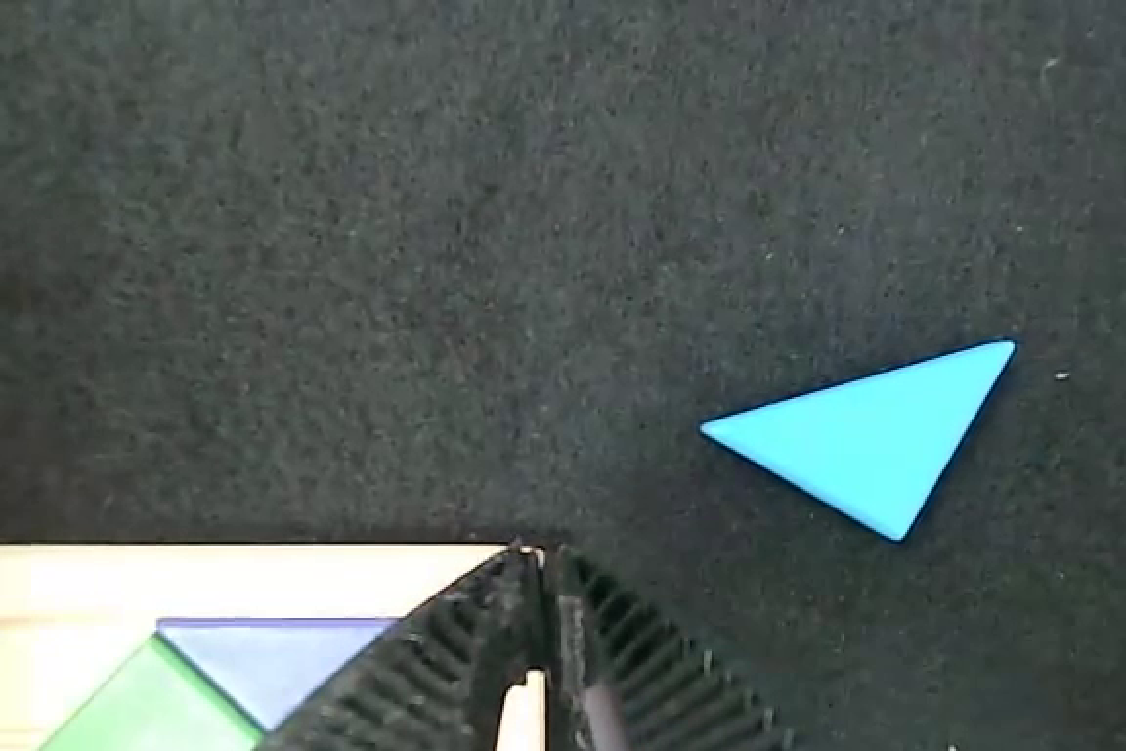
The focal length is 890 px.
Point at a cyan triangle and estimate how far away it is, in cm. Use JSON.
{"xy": [868, 437], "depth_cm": 13.7}
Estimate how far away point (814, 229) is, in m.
0.138
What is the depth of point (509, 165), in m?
0.138
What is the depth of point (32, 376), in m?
0.143
